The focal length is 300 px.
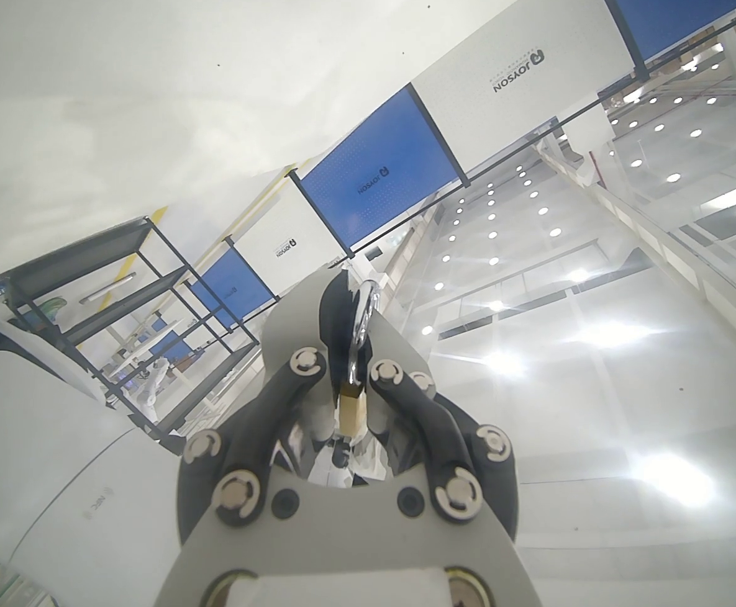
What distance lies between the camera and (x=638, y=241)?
4598mm

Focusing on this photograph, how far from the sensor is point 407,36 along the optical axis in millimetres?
270

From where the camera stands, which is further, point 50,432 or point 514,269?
point 514,269

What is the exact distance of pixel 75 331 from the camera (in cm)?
146.3

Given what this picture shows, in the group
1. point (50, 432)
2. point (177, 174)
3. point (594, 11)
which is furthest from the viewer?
point (594, 11)

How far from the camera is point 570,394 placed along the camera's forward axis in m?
3.874

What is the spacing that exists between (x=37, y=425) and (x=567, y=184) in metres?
8.212

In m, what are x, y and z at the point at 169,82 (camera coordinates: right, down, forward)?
(-0.094, -0.105, 0.130)

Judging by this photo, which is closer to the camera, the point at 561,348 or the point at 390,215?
the point at 390,215

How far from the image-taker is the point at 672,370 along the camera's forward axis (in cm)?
331.3

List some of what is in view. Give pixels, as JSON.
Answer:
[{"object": "shackle", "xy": [366, 314]}]

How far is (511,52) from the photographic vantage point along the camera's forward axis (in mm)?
2120

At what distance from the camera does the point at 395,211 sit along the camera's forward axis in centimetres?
309.4

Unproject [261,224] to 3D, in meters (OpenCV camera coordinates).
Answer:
(-1.395, -1.041, 3.831)

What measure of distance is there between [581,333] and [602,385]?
2.684ft

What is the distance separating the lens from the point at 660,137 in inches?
202.19

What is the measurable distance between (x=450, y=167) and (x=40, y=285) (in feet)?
10.077

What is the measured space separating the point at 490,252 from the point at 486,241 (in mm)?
430
